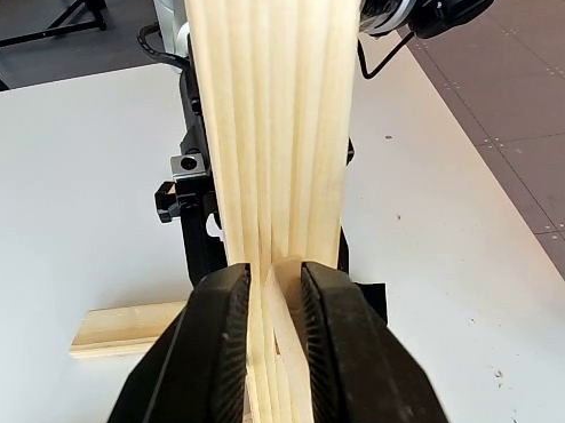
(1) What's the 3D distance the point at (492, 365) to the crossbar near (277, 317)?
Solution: About 196 mm, straight-line.
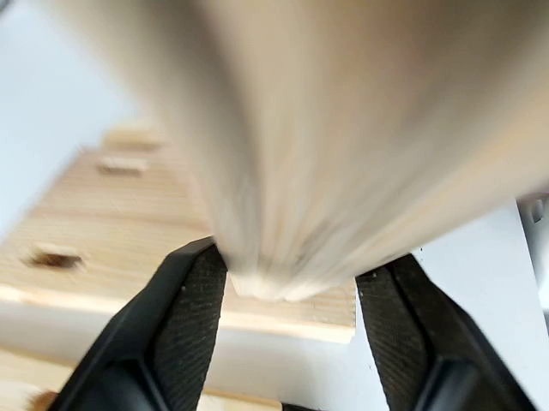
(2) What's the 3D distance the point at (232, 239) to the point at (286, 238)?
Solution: About 17 mm, straight-line.
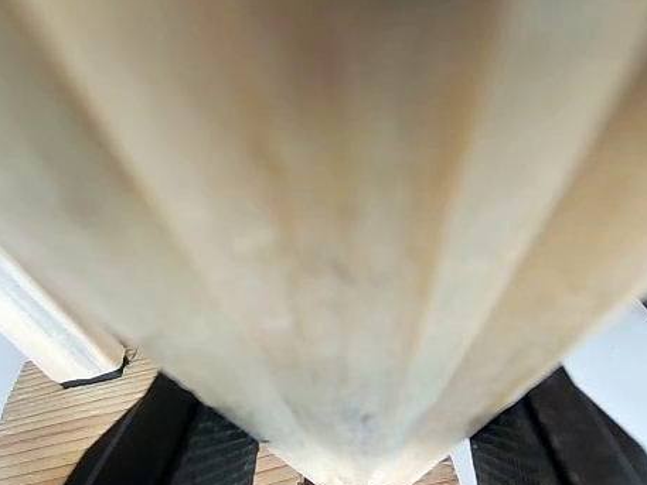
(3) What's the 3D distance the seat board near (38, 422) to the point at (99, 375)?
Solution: About 41 mm, straight-line.
